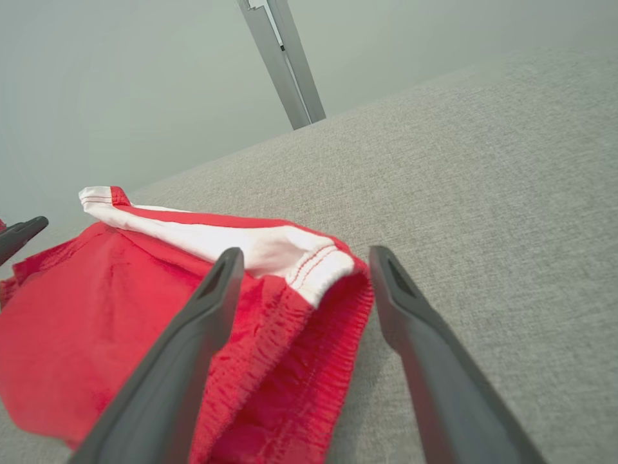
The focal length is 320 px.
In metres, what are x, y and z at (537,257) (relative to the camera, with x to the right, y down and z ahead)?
(0.097, 0.011, 0.138)

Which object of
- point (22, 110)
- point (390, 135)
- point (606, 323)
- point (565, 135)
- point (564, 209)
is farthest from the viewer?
point (22, 110)

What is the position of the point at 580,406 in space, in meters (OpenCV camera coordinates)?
(0.086, 0.055, 0.100)

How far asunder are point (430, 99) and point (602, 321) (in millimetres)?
213

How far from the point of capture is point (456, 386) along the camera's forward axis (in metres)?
0.06

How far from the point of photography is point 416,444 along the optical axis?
0.351ft

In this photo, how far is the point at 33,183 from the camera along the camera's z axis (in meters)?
0.68

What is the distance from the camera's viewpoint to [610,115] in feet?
0.61

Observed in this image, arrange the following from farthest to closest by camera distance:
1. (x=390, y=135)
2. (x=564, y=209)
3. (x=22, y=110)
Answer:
(x=22, y=110) > (x=390, y=135) > (x=564, y=209)

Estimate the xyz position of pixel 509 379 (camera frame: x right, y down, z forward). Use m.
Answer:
(0.069, 0.051, 0.111)

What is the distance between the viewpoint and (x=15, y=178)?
2.219 feet

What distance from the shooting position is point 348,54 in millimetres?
520

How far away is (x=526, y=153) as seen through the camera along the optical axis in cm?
18.5

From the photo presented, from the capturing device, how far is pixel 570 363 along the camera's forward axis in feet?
0.36

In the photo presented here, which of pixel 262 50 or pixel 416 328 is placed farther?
pixel 262 50

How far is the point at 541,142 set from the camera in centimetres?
18.7

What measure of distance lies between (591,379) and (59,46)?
75.6 centimetres

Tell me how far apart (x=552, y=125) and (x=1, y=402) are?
1.250ft

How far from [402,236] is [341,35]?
46.1cm

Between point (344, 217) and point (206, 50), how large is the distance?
47.5 centimetres

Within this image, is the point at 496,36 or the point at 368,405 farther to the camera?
the point at 496,36

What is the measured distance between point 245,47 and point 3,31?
422mm

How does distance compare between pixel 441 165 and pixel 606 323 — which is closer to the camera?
pixel 606 323
